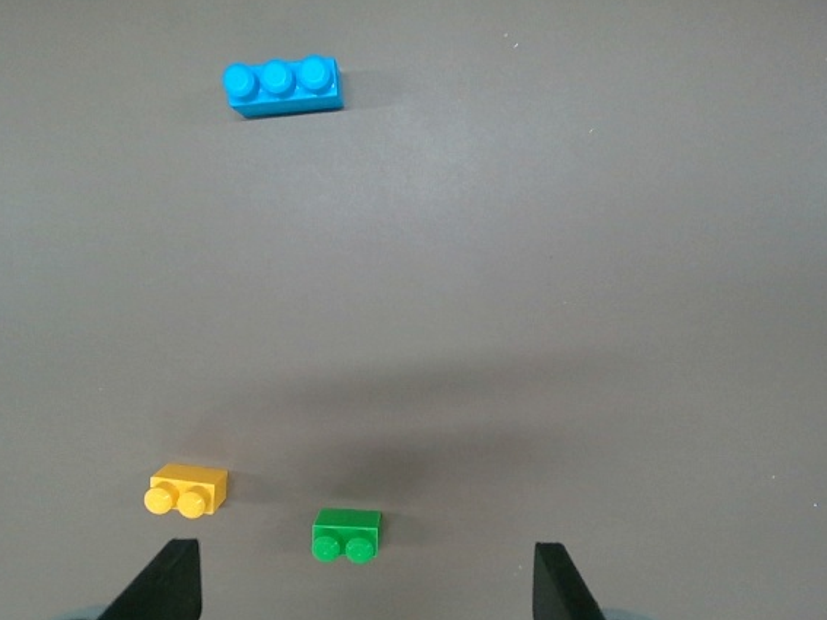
Q1. Hey, how wide's the green two-stud brick located at (349,534)?
A1. 0.07 metres

Q2. Could you tell me whether the yellow block would fit into a gap 0.2 metres wide? Return a boolean.
A2. True

Q3. Which lies at a shorter distance from the camera: the green two-stud brick located at (349,534) or the blue three-stud brick located at (283,88)?
A3. The blue three-stud brick

Q4. Please estimate how far the yellow block located at (191,490) lies from the green two-stud brick located at (349,534).
A4. 0.15 metres

Q5. How far off is the yellow block from whoever took this picture?
A5. 0.53 metres

